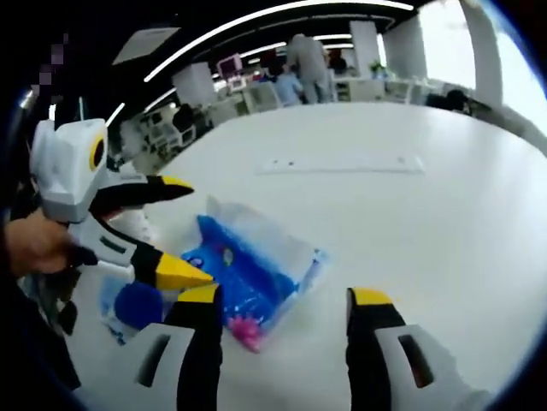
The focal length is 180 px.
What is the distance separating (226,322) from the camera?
0.125 m

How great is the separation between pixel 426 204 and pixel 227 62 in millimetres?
3508

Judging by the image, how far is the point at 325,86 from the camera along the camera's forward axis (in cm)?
198.7

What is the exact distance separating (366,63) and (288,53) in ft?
11.001

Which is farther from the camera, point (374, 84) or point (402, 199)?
point (374, 84)

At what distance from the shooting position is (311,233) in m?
0.193

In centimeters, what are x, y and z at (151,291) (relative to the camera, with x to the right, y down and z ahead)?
(-15.7, 10.0, 15.9)

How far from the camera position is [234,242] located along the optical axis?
0.155 metres

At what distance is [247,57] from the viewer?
379.8 cm

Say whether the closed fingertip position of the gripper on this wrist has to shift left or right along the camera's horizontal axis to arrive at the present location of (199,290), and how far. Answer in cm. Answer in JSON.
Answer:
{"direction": "left", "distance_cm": 6.2}

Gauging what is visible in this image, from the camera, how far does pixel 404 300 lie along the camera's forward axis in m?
0.112

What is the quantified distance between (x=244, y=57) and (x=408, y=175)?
571.1cm

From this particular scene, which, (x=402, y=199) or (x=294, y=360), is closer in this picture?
(x=294, y=360)

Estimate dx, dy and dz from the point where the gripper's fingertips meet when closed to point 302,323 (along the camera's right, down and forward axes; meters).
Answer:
(0.005, 0.037, -0.003)

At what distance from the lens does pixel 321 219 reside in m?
0.204

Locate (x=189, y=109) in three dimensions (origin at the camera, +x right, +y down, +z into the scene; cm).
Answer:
(-167.3, -179.4, 259.9)

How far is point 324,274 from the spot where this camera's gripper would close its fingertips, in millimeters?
38

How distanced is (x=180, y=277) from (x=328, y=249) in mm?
135

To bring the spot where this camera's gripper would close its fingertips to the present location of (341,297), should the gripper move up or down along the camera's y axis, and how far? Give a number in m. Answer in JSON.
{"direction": "down", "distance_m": 0.019}

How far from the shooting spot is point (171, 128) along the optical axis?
241.9cm

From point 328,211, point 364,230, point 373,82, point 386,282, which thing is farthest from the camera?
point 373,82

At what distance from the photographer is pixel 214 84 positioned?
434.7cm

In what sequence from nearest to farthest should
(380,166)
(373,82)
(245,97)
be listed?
1. (380,166)
2. (373,82)
3. (245,97)

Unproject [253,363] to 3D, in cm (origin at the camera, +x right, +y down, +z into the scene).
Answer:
(-2.3, 12.3, 10.3)

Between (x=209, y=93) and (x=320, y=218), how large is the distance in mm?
5845

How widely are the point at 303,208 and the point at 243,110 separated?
3.571 m
